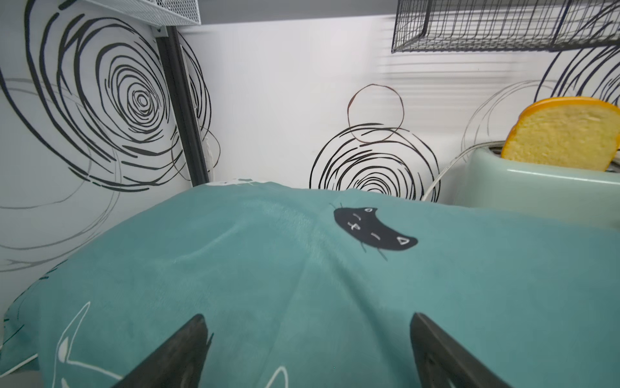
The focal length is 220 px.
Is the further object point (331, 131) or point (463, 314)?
point (331, 131)

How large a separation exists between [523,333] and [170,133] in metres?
0.54

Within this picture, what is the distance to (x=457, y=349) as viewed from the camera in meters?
0.07

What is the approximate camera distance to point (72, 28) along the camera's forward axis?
27.1 cm

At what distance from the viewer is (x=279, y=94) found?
45.8 cm

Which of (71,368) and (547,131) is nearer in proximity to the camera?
(71,368)

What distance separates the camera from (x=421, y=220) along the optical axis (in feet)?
0.67

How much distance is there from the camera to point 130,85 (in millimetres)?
349

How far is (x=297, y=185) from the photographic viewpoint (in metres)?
0.53

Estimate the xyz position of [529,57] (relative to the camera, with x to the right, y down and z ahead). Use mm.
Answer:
(394, -228, 386)

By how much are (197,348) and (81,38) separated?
40.1 centimetres

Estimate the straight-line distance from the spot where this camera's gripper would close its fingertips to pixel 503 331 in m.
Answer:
0.11

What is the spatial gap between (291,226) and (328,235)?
36 millimetres

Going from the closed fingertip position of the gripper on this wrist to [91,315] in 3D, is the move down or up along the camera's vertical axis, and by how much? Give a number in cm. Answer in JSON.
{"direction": "down", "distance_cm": 2.3}

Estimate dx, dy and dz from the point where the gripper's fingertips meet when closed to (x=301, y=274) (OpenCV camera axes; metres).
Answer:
(-0.005, 0.006, 0.067)

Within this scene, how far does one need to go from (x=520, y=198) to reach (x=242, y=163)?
51.7 centimetres

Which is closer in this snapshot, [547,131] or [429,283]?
[429,283]

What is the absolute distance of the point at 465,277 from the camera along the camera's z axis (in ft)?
0.48

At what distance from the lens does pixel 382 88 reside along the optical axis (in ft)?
1.41

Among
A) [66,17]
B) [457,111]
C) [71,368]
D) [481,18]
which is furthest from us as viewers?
[457,111]

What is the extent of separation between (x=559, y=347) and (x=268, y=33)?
51.5 centimetres

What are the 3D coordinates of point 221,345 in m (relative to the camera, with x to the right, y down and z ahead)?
(-0.050, 0.082, 0.125)

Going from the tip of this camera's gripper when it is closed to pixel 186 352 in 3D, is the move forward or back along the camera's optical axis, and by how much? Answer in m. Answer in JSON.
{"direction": "back", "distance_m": 0.018}

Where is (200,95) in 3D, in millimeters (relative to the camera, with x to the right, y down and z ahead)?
(-236, -202, 474)

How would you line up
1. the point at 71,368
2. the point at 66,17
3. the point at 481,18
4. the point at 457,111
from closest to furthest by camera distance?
the point at 71,368 < the point at 66,17 < the point at 481,18 < the point at 457,111

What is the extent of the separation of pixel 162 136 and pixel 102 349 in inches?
15.01

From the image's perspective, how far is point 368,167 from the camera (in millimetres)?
492
